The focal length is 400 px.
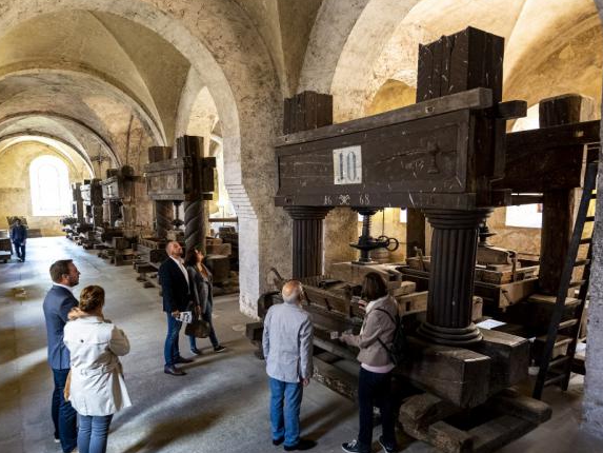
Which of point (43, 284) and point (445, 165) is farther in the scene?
point (43, 284)

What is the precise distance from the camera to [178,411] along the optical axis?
13.0 ft

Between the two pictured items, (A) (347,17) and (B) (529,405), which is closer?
(B) (529,405)

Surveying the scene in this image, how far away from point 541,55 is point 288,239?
358 inches

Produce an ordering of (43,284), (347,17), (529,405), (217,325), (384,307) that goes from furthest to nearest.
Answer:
1. (43,284)
2. (217,325)
3. (347,17)
4. (529,405)
5. (384,307)

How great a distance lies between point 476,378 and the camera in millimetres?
3251

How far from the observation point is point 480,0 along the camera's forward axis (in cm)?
856

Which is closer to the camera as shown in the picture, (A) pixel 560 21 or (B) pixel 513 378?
(B) pixel 513 378

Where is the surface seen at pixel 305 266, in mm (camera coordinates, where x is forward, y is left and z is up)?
(5303, -42, -526)

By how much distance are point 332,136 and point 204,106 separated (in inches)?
265

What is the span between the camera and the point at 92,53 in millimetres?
10102

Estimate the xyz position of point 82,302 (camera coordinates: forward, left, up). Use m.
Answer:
(2.73, 1.54, -0.54)

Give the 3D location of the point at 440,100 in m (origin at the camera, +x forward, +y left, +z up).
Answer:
(3.20, -1.06, 0.96)

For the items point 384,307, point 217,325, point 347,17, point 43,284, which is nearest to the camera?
point 384,307

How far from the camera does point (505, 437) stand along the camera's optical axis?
3.47 meters

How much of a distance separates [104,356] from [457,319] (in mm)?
2832

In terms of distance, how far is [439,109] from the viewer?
3.21 m

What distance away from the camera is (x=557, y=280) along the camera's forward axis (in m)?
5.51

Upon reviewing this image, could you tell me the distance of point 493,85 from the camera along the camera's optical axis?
10.6 feet

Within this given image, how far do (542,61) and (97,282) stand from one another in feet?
42.8

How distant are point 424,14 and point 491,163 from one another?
644 centimetres

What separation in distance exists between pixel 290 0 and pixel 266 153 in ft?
7.55

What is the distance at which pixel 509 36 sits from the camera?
32.5ft
